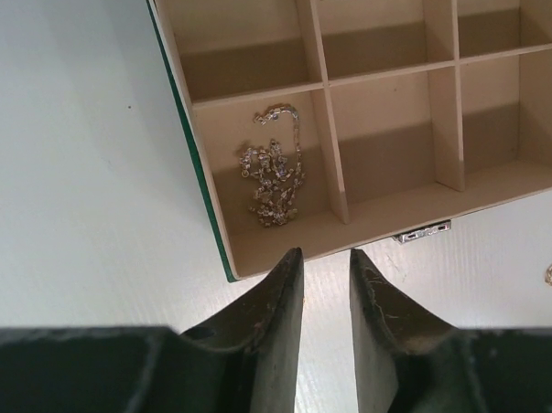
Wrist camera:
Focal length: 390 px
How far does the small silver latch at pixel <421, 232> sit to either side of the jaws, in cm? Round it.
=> Something like 5cm to the right.
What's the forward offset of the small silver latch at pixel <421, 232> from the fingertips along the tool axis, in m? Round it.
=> Approx. 0.05m.
